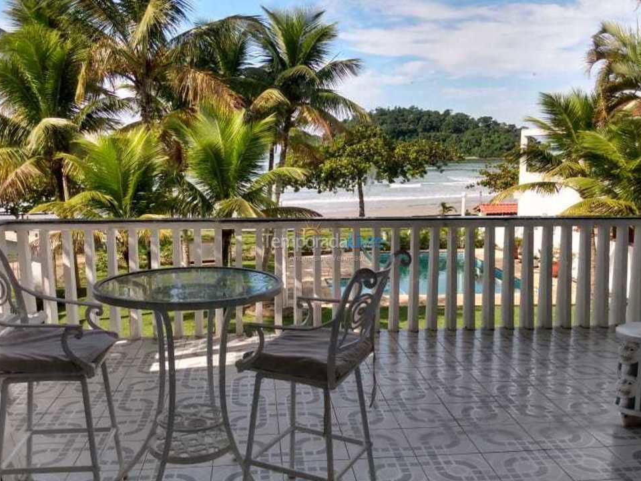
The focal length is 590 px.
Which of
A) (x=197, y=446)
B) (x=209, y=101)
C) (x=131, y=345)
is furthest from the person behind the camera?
(x=209, y=101)

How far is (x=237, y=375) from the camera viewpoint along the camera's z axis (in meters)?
3.59

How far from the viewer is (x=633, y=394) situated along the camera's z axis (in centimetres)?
279

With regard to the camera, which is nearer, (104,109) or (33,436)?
(33,436)

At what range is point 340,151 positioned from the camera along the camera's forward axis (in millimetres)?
23899

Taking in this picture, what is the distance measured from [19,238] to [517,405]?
340cm

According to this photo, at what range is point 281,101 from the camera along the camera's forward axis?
14.7 meters

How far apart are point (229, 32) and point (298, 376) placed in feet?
44.3

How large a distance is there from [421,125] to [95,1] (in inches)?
687

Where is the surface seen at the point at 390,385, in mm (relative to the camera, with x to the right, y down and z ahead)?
(408, 837, 3408)

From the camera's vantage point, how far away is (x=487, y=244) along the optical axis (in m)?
4.47

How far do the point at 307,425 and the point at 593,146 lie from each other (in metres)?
9.92

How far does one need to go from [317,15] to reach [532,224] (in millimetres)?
13087

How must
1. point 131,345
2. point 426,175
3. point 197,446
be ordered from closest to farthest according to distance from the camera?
point 197,446 < point 131,345 < point 426,175

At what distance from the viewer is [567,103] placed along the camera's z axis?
12.8 meters

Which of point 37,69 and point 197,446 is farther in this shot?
point 37,69

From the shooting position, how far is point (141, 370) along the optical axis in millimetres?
3695

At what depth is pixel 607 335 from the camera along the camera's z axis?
4452 millimetres

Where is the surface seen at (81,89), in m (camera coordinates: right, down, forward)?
(-4.99, -3.16, 12.39)

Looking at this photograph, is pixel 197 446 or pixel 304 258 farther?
pixel 304 258

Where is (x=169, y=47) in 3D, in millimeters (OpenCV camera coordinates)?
(-3475, -4428, 13588)

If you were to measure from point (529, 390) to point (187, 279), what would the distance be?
203 cm

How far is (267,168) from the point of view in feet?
49.6
